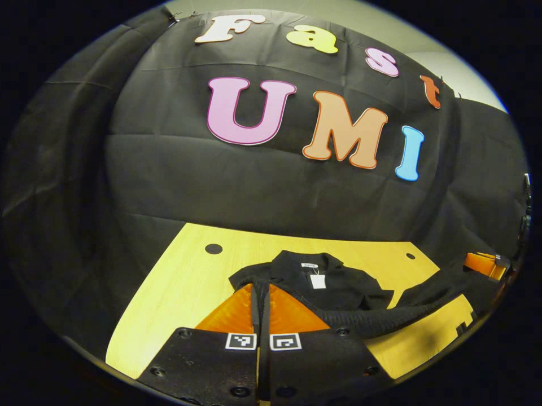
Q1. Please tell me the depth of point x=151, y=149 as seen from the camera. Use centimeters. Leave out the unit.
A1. 53.4

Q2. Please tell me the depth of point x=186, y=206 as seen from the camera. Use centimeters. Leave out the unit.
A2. 61.3

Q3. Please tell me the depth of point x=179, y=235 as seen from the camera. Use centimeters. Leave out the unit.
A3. 48.8

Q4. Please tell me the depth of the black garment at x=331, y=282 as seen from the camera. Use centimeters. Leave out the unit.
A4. 37.3

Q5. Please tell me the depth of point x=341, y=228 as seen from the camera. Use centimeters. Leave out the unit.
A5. 72.3

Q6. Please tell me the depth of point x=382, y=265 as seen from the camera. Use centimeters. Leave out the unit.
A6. 53.3

